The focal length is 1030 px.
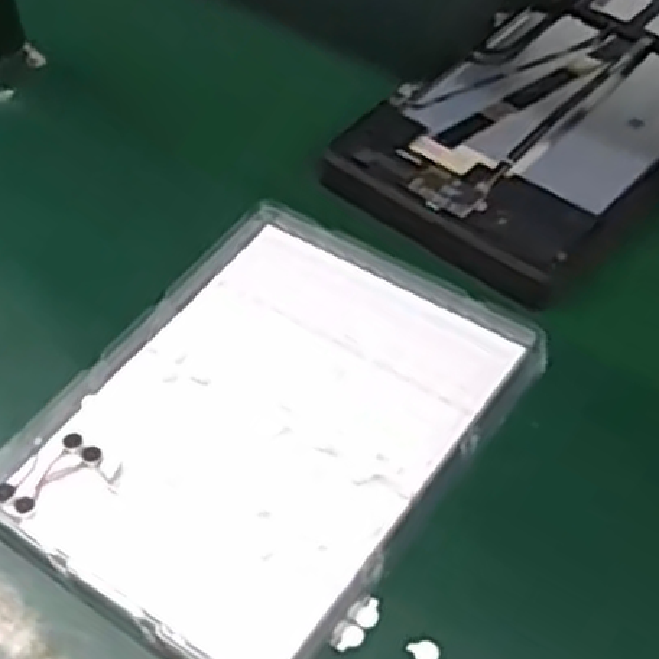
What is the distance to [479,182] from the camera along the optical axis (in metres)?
0.542

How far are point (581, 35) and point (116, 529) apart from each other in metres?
0.400

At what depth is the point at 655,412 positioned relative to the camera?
1.584 ft

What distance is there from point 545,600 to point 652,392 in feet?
0.441

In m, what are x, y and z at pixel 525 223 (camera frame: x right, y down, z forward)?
(0.098, -0.053, 0.519)

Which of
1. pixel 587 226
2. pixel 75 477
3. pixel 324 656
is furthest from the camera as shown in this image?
pixel 587 226

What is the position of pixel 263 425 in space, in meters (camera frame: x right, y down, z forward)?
(-0.029, 0.043, 0.457)

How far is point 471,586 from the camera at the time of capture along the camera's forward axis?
0.411 metres

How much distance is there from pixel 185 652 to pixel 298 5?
859mm

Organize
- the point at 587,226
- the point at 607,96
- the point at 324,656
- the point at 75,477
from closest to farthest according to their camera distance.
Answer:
the point at 324,656, the point at 75,477, the point at 587,226, the point at 607,96

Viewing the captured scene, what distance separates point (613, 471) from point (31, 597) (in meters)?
0.257

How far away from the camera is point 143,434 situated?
458 mm

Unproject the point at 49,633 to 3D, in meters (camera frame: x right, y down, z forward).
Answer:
(-0.113, 0.123, 0.411)

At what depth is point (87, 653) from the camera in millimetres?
406

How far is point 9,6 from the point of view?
2.104 feet

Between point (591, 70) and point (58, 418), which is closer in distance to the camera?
point (58, 418)

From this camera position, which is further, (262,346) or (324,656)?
(262,346)

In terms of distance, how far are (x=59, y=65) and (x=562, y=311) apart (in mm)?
358

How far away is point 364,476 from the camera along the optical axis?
1.437 feet

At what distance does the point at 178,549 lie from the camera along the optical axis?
1.377 feet

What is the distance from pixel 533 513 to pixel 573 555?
0.078ft

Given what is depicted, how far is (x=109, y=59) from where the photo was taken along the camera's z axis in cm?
67.4

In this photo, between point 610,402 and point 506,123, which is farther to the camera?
point 506,123
